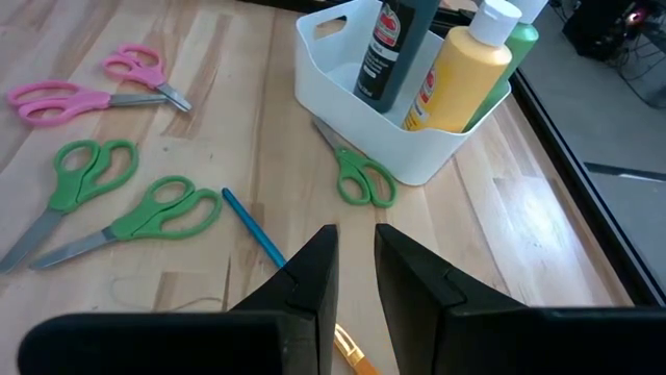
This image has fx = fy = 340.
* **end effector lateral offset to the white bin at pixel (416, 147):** 6cm to the right
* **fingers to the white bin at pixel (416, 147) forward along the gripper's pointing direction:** 19cm
